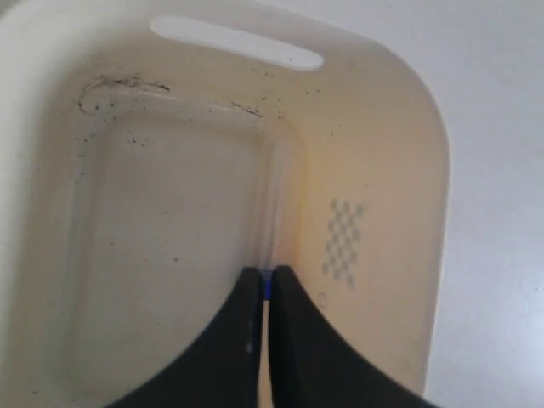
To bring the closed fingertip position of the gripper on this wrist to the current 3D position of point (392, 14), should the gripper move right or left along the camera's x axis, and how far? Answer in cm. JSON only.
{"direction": "right", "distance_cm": 9.6}

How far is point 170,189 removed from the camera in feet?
0.92

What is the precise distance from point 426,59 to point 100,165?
26.2 cm

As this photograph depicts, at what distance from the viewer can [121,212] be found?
0.27 m

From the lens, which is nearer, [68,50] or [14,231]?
[68,50]

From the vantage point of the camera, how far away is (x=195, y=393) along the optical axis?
6.1 cm

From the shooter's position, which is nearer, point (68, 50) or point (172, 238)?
point (68, 50)

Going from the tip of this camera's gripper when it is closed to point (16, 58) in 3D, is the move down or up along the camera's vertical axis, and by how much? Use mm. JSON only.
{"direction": "up", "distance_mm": 76}

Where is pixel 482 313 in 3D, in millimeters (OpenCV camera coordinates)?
(185, 112, 369)

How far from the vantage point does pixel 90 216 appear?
10.41 inches

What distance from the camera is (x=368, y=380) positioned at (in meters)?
0.07

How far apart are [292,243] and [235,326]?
21.6 centimetres

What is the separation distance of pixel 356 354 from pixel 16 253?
0.716 feet

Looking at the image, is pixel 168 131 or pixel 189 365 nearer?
pixel 189 365

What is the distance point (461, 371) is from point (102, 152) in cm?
34.0

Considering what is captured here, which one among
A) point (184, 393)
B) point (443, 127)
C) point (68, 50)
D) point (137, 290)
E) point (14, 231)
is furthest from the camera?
point (443, 127)

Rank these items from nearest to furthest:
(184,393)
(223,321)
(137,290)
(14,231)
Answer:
(184,393) < (223,321) < (14,231) < (137,290)

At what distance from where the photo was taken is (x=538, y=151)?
385 mm

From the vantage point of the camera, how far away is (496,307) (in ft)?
1.23

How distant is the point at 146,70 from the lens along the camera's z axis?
0.23m

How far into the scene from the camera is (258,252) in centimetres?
29.8

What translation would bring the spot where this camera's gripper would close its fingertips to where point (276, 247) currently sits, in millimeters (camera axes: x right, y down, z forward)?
(5, 13, 180)

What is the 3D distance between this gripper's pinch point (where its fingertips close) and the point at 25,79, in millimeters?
127

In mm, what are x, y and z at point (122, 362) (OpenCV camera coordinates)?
(-96, 115, 274)

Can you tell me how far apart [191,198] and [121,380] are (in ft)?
0.41

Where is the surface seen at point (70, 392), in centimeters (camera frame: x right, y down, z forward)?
(-12.5, 13.0, 26.5)

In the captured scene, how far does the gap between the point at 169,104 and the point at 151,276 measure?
11.3cm
